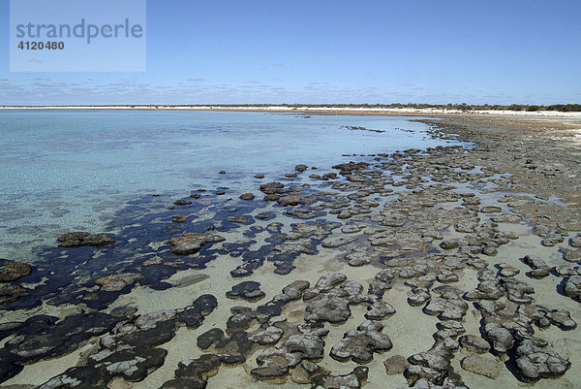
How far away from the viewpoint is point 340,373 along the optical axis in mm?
4070

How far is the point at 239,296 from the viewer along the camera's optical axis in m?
5.78

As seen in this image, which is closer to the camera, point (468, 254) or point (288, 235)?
point (468, 254)

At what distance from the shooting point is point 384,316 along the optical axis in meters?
5.16

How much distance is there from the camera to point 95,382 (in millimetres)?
3867

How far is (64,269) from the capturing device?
6672mm

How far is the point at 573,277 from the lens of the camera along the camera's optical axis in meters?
6.04

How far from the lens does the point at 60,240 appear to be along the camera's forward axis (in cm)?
793

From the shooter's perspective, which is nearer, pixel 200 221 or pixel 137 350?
pixel 137 350

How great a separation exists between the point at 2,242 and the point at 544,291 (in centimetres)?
1110

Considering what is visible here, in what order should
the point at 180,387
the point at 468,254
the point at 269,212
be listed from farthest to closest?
the point at 269,212
the point at 468,254
the point at 180,387

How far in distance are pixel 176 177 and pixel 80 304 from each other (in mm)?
10895

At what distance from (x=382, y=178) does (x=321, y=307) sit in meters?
11.0

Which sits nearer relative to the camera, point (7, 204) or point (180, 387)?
point (180, 387)

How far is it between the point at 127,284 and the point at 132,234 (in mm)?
2746

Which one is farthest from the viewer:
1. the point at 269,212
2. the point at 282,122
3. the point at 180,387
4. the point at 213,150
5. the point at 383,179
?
the point at 282,122

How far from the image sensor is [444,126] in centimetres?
4634

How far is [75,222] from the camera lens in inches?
371

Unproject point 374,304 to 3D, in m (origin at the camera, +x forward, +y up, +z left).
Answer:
(5.46, -1.72, -1.32)

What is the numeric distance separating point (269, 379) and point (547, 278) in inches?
211

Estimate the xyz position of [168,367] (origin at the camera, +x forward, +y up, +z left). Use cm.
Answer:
(416, -206, 146)

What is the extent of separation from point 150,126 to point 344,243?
52125 millimetres

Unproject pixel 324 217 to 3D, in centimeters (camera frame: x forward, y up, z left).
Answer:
(995, -67, -98)
